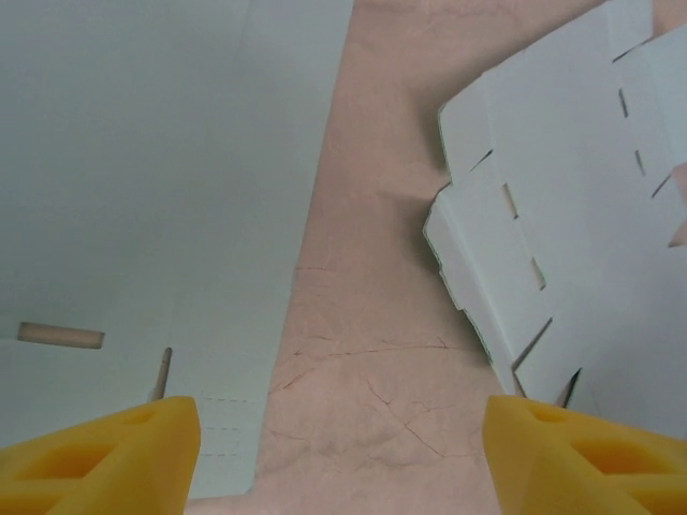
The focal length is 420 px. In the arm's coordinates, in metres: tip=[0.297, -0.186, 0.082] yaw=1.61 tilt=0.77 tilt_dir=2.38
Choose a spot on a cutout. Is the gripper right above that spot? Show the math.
Cutout: pixel (37, 333)
Spot straight below the gripper: (238, 371)
Error right in the picture ≈ -0.056 m
Error up in the picture ≈ 0.017 m
Picture right, in the arm's axes = (cos(yaw), sin(yaw)) = (cos(1.61), sin(1.61)) = (-0.039, 0.999)
Picture up, in the arm's axes = (-sin(yaw), cos(yaw)) = (-0.999, -0.039)
Move = error right * picture right + error up * picture up = -0.056 * (-0.039, 0.999) + 0.017 * (-0.999, -0.039) = (-0.015, -0.057) m
Goal = tip + move = (0.297, -0.186) + (-0.015, -0.057) = (0.282, -0.243) m
Distance to move = sqrt((-0.015)^2 + (-0.057)^2) = 0.059 m
Lined up (within 0.02 m)? 0.059 >= 0.02, so no
